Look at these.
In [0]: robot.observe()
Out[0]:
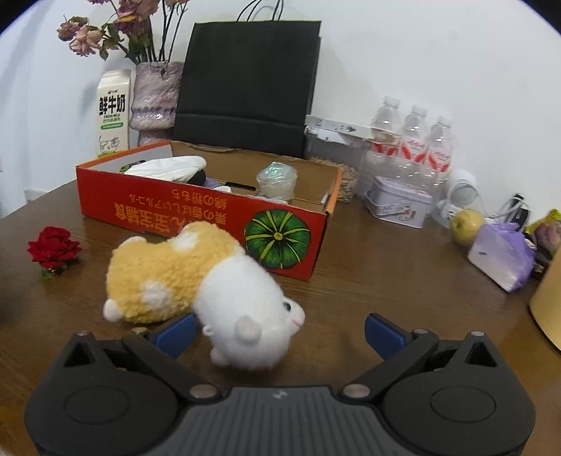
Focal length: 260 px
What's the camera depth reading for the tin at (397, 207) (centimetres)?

The camera is 41.0 centimeters from the tin at (397, 207).

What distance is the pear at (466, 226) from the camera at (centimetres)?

Looks like 36.3 centimeters.

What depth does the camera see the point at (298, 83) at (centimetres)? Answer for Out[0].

Roughly 36.0 centimeters from the viewpoint.

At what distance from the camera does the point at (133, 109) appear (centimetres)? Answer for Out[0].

About 41.2 centimeters from the camera.

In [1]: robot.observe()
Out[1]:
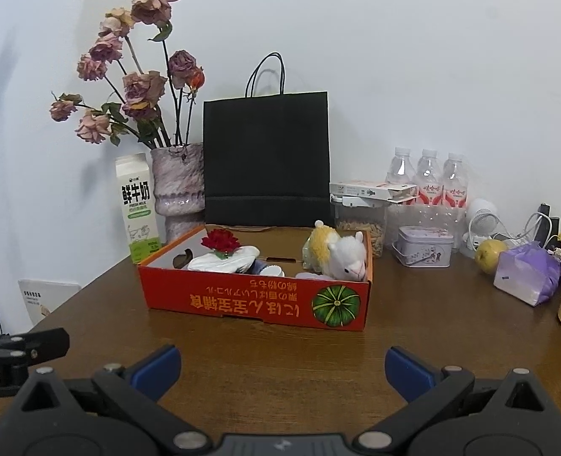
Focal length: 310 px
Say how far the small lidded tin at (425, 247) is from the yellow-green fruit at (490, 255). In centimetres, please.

Estimated: 13.3 centimeters.

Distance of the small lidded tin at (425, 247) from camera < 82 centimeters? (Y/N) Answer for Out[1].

Y.

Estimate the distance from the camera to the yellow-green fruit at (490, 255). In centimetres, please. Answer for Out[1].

Estimated at 49.1 centimeters.

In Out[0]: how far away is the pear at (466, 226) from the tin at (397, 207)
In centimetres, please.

13.1 centimeters

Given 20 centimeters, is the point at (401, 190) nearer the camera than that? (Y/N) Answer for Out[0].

N.

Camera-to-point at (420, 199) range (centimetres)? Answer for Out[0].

Roughly 40.2 centimeters from the viewpoint.

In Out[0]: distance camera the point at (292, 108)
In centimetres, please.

Around 38.5 centimeters.

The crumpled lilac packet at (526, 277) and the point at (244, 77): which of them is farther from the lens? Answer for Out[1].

The point at (244, 77) is further.

